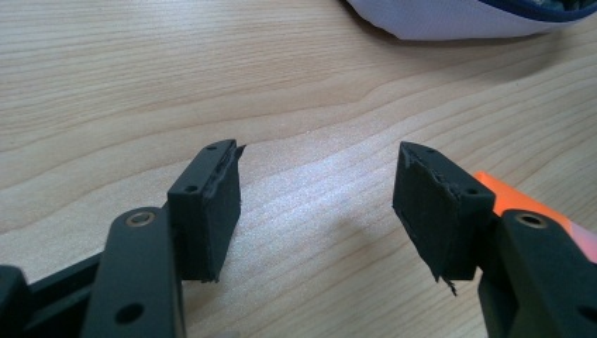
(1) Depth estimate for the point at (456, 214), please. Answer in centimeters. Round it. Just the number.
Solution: 7
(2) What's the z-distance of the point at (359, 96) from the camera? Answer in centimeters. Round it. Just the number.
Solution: 15
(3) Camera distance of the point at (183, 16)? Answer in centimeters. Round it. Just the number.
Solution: 15
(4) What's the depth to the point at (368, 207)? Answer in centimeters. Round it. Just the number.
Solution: 12
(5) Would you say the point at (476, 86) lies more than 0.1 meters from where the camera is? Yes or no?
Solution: Yes.
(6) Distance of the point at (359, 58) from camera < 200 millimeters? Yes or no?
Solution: Yes.
